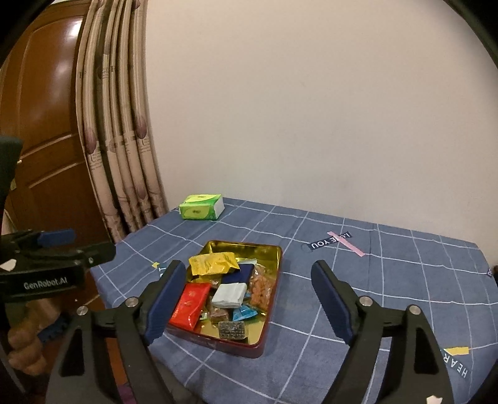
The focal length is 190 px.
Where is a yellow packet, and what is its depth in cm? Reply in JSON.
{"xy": [213, 262], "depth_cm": 35.2}
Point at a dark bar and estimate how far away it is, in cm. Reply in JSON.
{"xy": [232, 329], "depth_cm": 22.5}
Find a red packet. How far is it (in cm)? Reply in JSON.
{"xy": [190, 304], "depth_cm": 29.8}
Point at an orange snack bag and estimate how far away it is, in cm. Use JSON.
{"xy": [261, 289], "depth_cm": 32.5}
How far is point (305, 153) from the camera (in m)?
0.567
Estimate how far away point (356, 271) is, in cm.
36.1
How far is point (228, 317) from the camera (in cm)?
28.8
